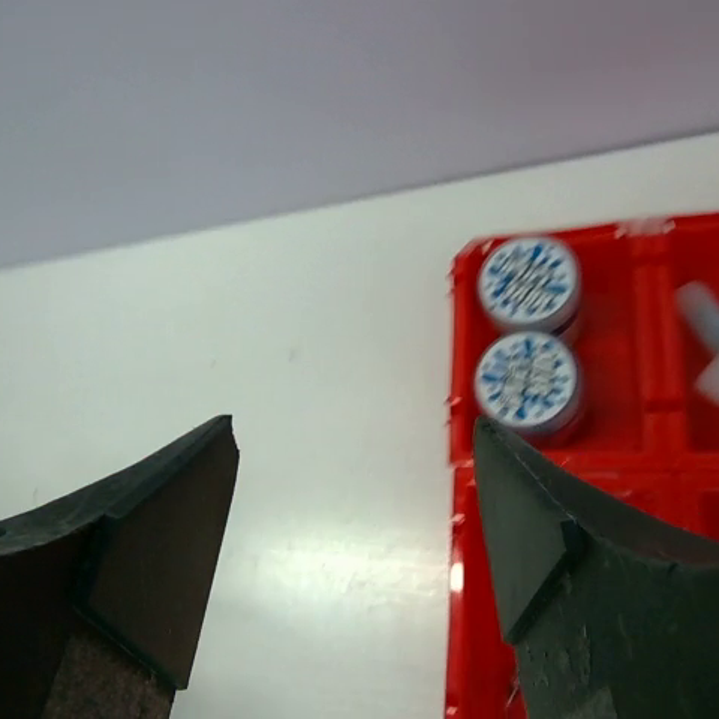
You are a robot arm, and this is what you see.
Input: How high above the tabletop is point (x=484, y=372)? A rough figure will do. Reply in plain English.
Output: Its height is 72 mm.
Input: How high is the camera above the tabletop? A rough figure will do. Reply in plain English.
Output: It's 424 mm up.
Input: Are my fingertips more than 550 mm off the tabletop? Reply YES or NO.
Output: NO.
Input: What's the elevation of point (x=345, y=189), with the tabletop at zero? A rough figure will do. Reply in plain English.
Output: Its height is 26 mm.
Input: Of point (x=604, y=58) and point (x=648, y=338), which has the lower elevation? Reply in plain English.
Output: It's point (x=648, y=338).
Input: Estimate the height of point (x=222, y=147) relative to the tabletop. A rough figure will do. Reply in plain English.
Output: Its height is 109 mm.
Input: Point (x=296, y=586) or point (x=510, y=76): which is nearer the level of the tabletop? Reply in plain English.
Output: It's point (x=296, y=586).
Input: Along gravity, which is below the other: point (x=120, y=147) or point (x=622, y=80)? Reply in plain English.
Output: Point (x=622, y=80) is lower.
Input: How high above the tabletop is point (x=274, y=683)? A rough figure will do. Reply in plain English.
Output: It's 0 mm up.
